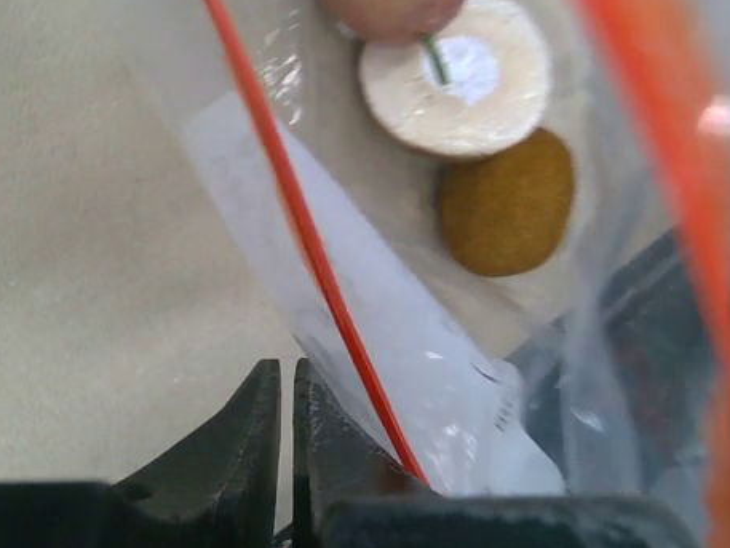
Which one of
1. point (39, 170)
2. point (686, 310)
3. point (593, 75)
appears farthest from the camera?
point (686, 310)

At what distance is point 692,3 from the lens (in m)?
0.401

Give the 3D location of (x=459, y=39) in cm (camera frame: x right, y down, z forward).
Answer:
(3.8, -9.6, 25.5)

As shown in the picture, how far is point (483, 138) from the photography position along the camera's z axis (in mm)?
251

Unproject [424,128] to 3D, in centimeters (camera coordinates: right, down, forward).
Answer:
(2.3, -5.8, 24.8)

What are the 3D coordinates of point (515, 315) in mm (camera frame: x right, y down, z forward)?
(82, 23, 346)

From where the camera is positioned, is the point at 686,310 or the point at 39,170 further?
the point at 686,310

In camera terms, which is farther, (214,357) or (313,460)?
(214,357)

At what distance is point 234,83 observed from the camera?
0.233 meters

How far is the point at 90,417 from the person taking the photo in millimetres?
220

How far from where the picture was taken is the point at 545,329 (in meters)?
0.364

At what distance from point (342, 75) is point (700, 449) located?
1.327 ft

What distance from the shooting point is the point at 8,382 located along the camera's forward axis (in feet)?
0.664

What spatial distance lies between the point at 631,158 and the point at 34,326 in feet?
1.121

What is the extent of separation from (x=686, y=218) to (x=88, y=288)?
38.6cm

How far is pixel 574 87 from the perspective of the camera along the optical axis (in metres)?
0.347

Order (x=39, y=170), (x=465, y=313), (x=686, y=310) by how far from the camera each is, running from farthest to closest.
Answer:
(x=686, y=310)
(x=465, y=313)
(x=39, y=170)

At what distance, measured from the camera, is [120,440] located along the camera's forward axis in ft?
0.748

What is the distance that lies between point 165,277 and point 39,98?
0.246 feet

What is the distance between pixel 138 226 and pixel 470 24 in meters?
0.157

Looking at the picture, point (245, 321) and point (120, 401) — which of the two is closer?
point (120, 401)

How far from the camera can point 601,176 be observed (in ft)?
1.224

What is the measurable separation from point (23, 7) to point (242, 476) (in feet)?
0.597
